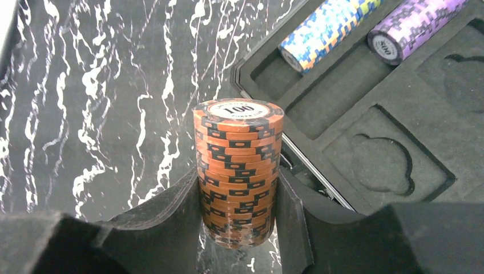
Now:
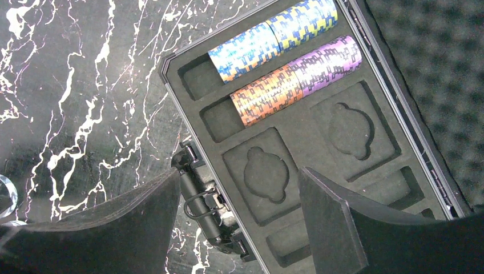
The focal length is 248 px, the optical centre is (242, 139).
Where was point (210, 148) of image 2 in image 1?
[308, 147]
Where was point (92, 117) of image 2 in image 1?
[170, 153]
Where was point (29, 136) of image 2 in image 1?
[117, 187]
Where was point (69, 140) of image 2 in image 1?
[152, 181]
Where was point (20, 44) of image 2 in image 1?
[96, 103]
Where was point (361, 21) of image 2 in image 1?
out of view
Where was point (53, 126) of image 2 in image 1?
[136, 171]
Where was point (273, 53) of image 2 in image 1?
[352, 24]
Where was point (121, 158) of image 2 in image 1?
hidden
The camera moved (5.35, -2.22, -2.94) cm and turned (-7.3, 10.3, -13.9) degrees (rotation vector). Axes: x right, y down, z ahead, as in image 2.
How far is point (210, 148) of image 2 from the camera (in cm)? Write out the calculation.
Same point in image 1: (308, 147)
Lens distortion: small
Corrected for the turn = (308, 147) rotated by (7.3, -10.3, 13.9) degrees = (262, 126)
Disparity in x = 262 − 210 = 52 px
Pixels from centre = 262 − 242 = 20 px
Depth = (focal length × move right − pixels from centre × move ahead) ÷ disparity = (248 × 5.35 − 20 × (-2.94)) ÷ 52 = (1326.8 − (-58.8)) ÷ 52 = 1385.6 ÷ 52 = 26.6 cm
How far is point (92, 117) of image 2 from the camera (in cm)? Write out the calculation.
Same point in image 1: (170, 153)
Lens distortion: small
Corrected for the turn = (170, 153) rotated by (7.3, -10.3, 13.9) degrees = (121, 97)
Disparity in x = 121 − 92 = 29 px
Pixels from centre = 121 − 242 = -121 px
Depth = (focal length × move right − pixels from centre × move ahead) ÷ disparity = (248 × 5.35 − (-121) × (-2.94)) ÷ 29 = (1326.8 − 355.74) ÷ 29 = 971.06 ÷ 29 = 33.5 cm
